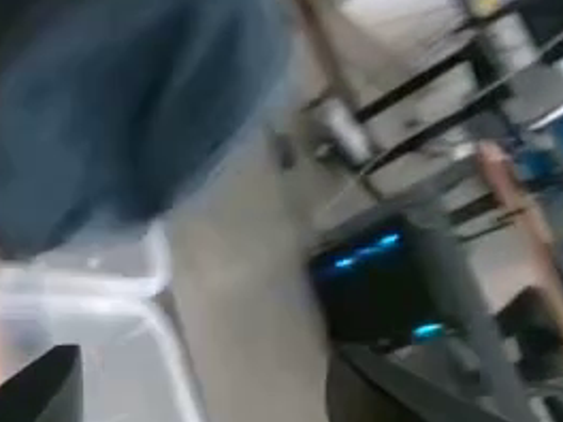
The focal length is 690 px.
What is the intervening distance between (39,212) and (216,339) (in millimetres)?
2003

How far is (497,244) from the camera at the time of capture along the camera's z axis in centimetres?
329.3

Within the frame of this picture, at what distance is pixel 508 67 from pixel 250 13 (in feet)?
11.039

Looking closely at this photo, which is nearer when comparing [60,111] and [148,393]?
[60,111]

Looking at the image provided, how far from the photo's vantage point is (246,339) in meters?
2.439

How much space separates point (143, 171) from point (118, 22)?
0.074 meters

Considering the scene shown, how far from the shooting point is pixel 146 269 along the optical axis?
1.514ft

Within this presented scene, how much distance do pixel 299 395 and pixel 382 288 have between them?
0.601 metres

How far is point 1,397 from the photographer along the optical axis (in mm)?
78

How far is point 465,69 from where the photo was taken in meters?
3.754

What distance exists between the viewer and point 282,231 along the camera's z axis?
120.55 inches

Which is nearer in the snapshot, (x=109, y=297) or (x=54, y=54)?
(x=54, y=54)

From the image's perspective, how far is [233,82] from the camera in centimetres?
31.0

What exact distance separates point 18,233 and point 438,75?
3.865 m

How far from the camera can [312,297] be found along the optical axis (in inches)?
118.17

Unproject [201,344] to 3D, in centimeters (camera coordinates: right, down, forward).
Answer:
(-26.1, 42.9, 219.8)

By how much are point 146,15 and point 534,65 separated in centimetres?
342.8

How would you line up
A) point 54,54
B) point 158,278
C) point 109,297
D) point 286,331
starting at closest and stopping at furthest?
1. point 54,54
2. point 109,297
3. point 158,278
4. point 286,331

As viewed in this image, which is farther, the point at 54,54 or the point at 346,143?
the point at 346,143

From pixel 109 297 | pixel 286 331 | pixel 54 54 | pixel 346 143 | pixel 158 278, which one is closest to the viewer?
pixel 54 54

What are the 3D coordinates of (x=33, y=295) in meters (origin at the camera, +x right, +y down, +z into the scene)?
(-0.134, 0.045, 0.356)

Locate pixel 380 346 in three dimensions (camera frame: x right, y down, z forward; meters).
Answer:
(0.384, 0.549, 2.876)

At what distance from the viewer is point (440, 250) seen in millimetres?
2917
